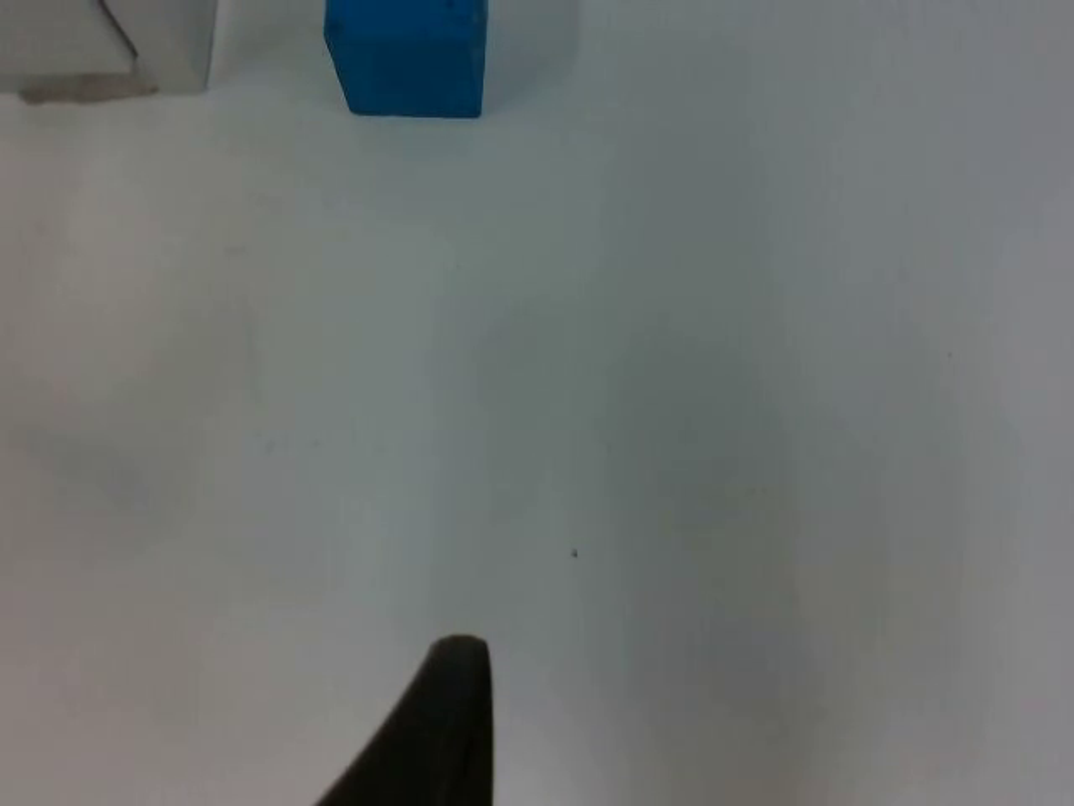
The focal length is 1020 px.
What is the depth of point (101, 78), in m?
0.395
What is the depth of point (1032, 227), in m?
0.378
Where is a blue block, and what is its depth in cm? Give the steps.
Pixel: (408, 57)
Endpoints: (333, 58), (484, 58)
Size in the image = 484 - 333 = 151 px
True size ≈ 5.2 cm
Depth = focal length · true size / size in the image = 1020 · 5.2 / 151 = 35.1 cm
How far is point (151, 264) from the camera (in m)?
0.381
